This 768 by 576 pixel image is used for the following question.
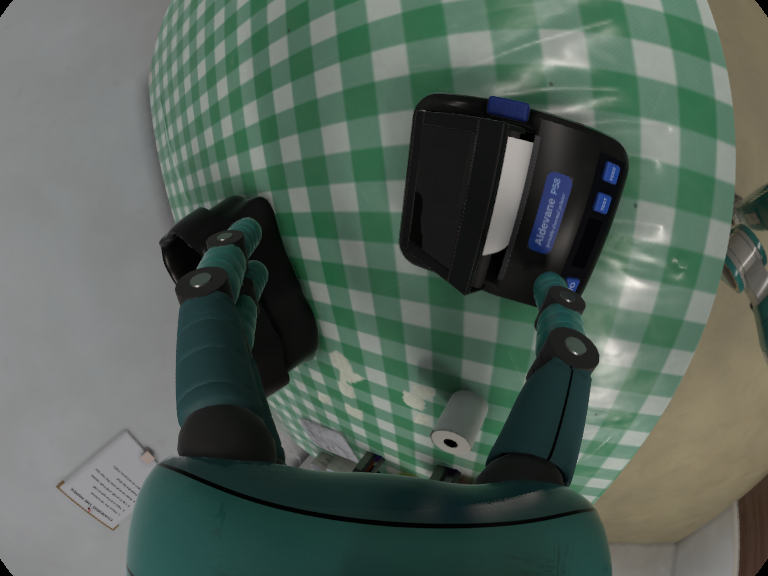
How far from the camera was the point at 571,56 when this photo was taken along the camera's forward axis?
0.11 m

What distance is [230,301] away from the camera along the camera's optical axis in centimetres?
7.1

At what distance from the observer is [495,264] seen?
6.81 inches

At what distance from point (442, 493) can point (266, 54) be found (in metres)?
0.36

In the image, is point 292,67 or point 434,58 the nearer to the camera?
point 434,58

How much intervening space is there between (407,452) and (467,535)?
0.47 metres

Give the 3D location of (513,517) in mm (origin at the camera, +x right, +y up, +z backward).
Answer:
(18, -31, -27)

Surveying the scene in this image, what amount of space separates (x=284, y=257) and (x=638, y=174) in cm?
35.2

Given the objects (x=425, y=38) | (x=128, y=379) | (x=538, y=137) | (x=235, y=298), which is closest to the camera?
(x=235, y=298)

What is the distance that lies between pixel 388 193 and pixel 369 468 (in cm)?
51.8

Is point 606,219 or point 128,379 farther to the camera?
point 128,379

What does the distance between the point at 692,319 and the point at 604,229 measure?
0.13 m

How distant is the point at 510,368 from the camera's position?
0.795 ft

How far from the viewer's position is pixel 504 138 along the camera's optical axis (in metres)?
0.10

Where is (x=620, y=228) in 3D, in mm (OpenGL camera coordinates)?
(161, 40, -142)

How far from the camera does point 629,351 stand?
0.554 feet

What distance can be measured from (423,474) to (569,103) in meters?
0.56

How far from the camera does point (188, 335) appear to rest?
53 mm

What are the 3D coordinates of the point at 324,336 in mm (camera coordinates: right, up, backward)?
(-81, -66, -378)

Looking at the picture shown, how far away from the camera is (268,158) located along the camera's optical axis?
282mm

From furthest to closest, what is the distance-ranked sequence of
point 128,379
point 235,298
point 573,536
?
point 128,379, point 235,298, point 573,536

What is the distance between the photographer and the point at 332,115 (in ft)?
0.72

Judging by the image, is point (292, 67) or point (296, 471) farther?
point (292, 67)
